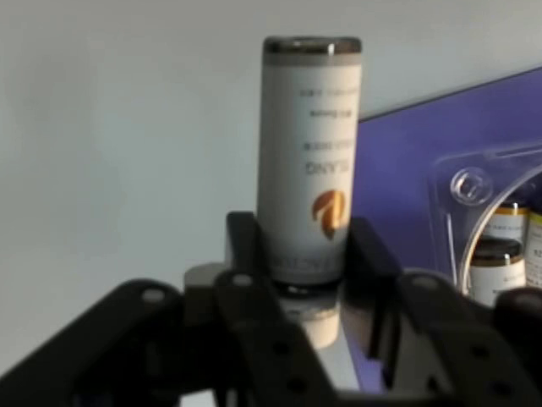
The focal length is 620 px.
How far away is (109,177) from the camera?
293 millimetres

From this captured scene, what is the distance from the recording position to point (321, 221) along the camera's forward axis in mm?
152

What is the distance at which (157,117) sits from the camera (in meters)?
0.289

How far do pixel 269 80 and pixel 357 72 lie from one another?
0.067 feet

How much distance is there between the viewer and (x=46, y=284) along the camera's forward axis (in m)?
0.302

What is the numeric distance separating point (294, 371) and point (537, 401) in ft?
0.111

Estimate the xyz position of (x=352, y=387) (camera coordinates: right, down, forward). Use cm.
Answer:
(4.0, 9.3, 32.5)

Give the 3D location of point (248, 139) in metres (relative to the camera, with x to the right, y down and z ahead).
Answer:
(-0.011, -0.030, 0.294)

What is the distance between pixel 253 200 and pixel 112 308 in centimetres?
19.0

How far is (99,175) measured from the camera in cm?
29.3

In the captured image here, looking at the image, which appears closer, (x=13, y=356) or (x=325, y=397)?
(x=325, y=397)

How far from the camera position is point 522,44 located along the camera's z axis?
0.294 metres

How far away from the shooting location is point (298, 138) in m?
0.147

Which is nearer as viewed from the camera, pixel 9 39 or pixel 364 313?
pixel 364 313

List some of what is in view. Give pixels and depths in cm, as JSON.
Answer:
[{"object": "small white-labelled vial", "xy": [308, 151], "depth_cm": 14.7}, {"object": "container", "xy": [473, 186], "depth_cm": 24.4}]

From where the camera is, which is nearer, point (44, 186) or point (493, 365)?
point (493, 365)

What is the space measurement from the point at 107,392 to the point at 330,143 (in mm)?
76

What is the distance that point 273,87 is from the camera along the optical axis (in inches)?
5.79
